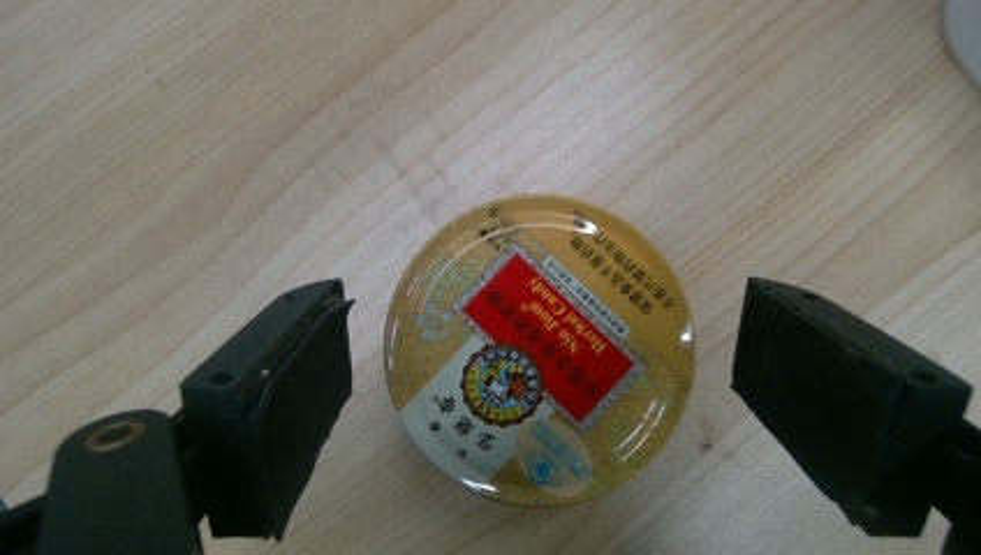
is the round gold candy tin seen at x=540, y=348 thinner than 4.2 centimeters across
no
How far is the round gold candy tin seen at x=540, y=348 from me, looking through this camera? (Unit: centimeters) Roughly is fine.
Along the camera's viewing axis, the round gold candy tin seen at x=540, y=348 is 12 centimeters out.
